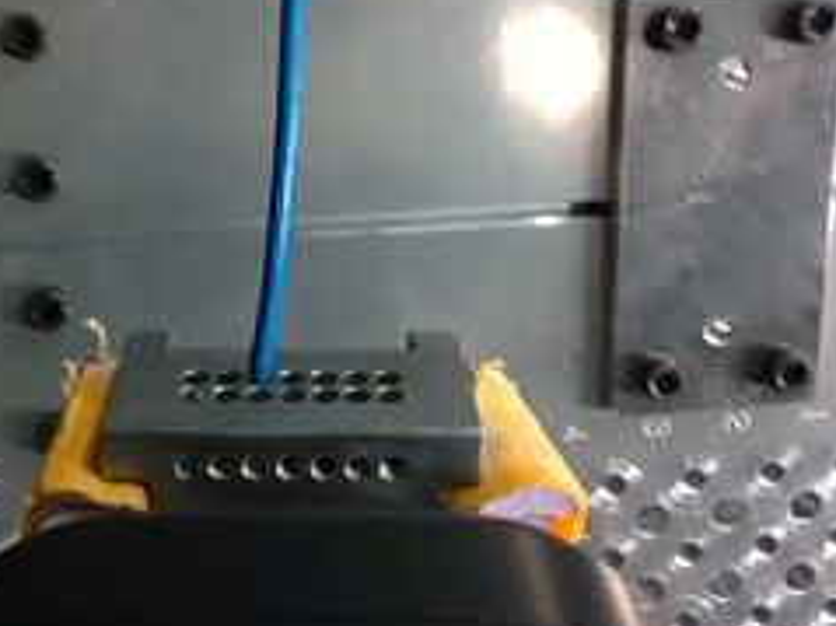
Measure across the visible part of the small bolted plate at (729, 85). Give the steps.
True span: about 4.8 cm
Opposite edges: (617, 193), (827, 197)
Span in the image = sqrt((827 - 617)^2 + (197 - 193)^2) = 210 px
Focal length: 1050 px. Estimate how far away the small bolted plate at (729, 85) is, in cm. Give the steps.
Distance = focal length * true span / span in the image = 1050 * 4.8 / 210 = 24.0 cm
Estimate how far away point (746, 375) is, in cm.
24.8
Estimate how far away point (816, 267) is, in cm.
24.4
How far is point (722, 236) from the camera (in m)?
0.24
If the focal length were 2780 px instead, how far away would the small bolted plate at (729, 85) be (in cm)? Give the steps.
Distance = focal length * true span / span in the image = 2780 * 4.8 / 210 = 63.5 cm
